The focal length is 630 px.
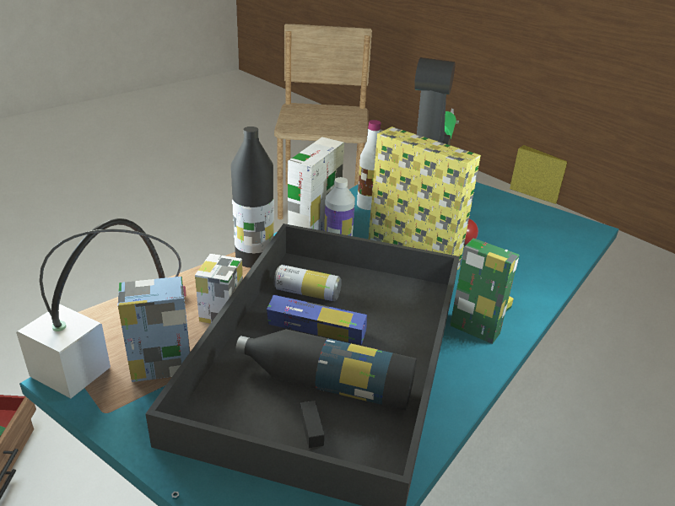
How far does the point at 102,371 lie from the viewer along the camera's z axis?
1.102m

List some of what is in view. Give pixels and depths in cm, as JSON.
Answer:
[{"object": "box", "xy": [421, 192], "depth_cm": 134.9}]

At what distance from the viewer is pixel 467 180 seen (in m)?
1.279

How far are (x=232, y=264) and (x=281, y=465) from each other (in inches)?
17.02

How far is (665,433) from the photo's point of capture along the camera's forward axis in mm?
2072

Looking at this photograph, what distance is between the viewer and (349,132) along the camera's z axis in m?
2.921

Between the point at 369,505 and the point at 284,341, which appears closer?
the point at 369,505

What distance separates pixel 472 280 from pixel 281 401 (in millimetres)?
420

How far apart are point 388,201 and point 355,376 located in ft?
1.672

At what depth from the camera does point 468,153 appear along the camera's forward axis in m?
1.292

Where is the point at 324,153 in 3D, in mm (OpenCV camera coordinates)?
(-30, -230, 1442)

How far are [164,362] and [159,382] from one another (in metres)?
0.040

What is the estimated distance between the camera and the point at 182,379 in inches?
40.19

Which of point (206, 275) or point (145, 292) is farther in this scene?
point (206, 275)

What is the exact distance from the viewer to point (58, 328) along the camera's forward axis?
1.039 meters

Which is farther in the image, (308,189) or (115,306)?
(308,189)

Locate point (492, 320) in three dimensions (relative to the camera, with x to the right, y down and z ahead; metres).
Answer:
(0.295, 0.130, 1.197)

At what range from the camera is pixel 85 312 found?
4.085 ft
